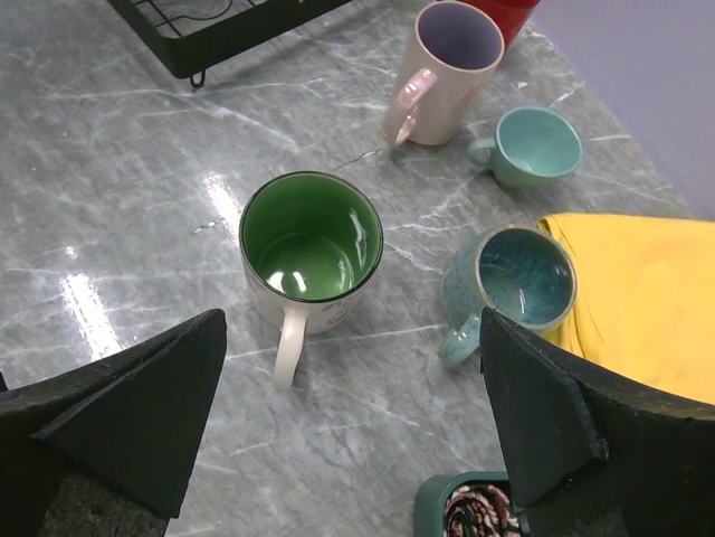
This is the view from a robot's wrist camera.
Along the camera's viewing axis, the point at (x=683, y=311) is 44.5 centimeters out.
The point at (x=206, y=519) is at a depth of 33.2 centimeters.
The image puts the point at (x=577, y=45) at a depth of 56.8 centimeters.
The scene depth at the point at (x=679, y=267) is 46.1 centimeters.
